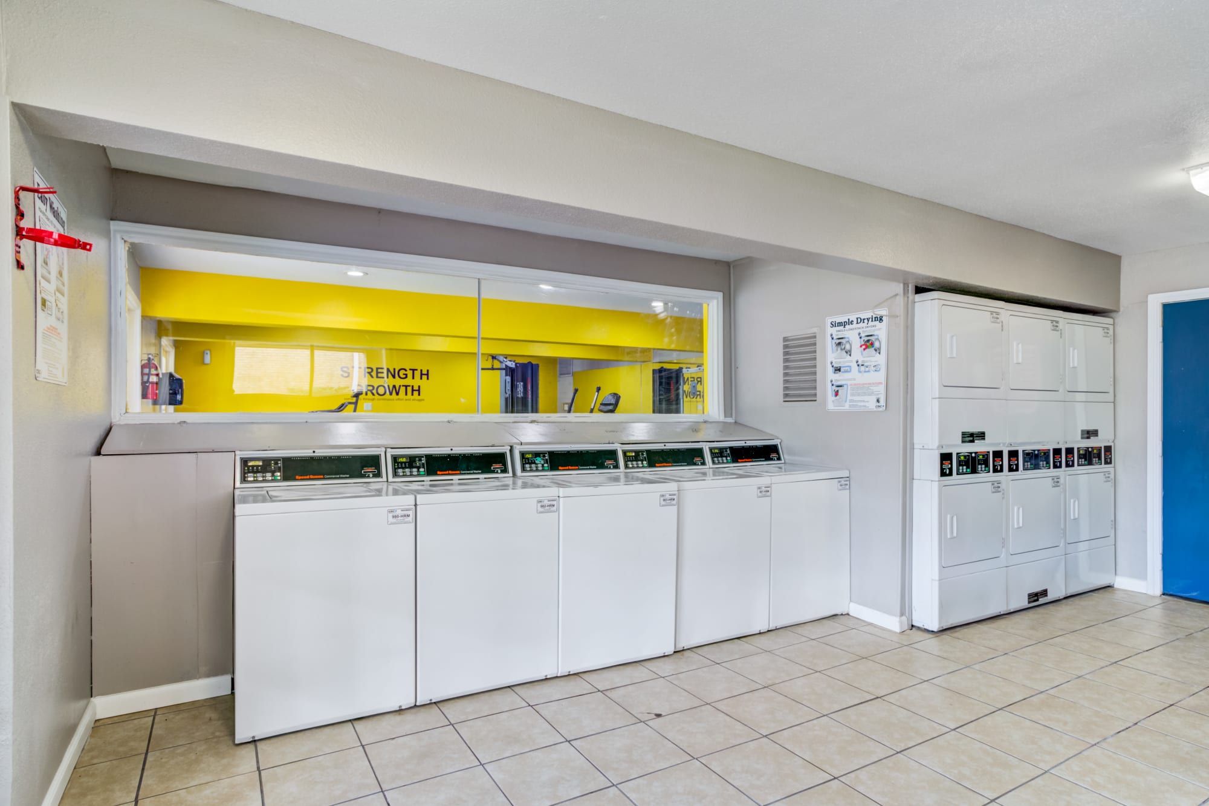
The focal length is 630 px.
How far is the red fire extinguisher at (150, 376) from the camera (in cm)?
336.1
